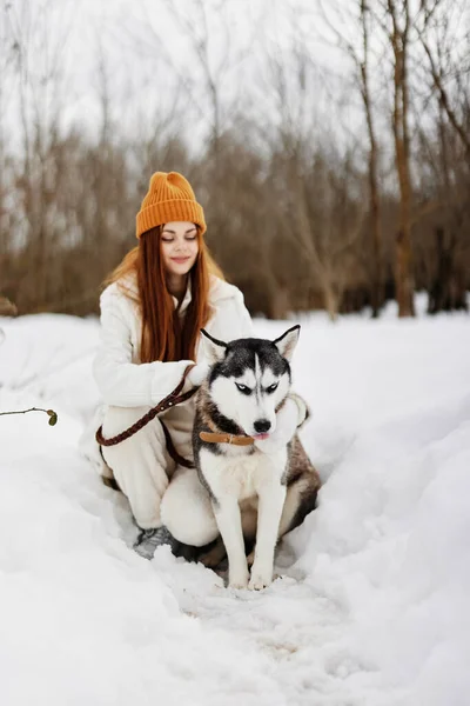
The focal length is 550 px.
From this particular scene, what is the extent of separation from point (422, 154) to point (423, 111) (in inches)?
125

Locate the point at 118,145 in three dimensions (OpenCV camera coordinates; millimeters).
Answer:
(-3003, -5328, 14188)

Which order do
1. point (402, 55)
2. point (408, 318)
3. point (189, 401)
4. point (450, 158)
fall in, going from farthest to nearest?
point (408, 318) > point (450, 158) > point (402, 55) > point (189, 401)

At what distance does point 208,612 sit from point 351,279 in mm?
14736

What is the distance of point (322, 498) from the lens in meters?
2.79

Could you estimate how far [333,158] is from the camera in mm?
13594

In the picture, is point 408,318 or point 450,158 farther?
point 408,318

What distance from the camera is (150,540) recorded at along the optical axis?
2.68 metres

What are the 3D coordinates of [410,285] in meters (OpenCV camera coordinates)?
(3.42, -1.31, 10.74)

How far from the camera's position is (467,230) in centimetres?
1239

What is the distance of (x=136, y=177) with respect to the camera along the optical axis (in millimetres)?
14352

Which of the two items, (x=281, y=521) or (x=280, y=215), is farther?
(x=280, y=215)

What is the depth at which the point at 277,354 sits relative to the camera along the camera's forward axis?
7.98 ft

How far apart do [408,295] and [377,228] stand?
6.86 feet

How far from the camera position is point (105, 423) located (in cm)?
268

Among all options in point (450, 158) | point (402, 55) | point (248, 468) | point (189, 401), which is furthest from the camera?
point (450, 158)

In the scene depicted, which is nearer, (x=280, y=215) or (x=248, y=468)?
(x=248, y=468)

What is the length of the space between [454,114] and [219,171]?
9.20 m

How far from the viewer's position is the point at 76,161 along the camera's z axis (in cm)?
1414

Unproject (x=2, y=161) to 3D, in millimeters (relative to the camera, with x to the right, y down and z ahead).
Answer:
(-3304, -2719, 7863)

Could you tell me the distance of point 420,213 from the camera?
10109 mm

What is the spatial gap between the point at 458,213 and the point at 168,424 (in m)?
10.5

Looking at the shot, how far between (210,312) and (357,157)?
12.0 metres
